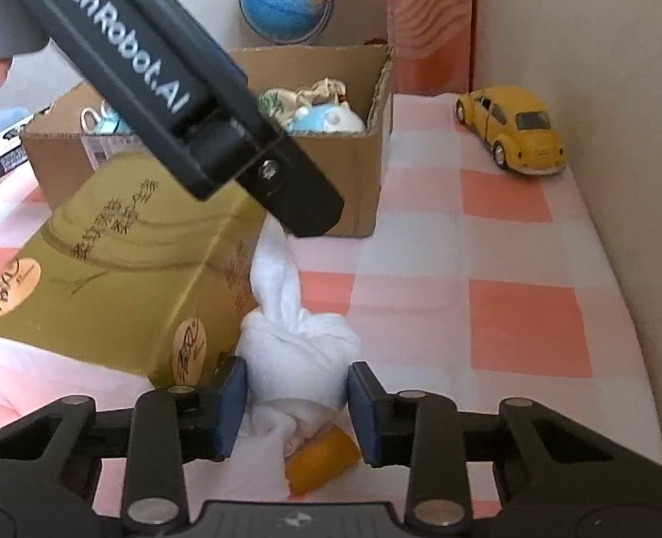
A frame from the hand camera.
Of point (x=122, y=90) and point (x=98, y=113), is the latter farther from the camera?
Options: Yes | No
Yes
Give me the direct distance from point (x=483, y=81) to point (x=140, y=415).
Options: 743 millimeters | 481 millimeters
743 millimeters
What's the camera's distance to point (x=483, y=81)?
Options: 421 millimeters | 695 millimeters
695 millimeters
